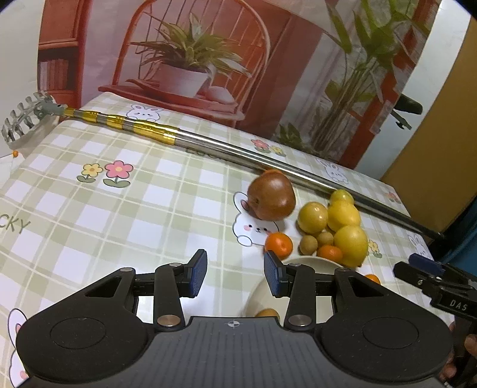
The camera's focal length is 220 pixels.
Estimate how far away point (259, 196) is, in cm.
28.4
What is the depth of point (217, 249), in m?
0.254
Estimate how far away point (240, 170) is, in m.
0.378
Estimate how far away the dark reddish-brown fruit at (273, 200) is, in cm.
29.0
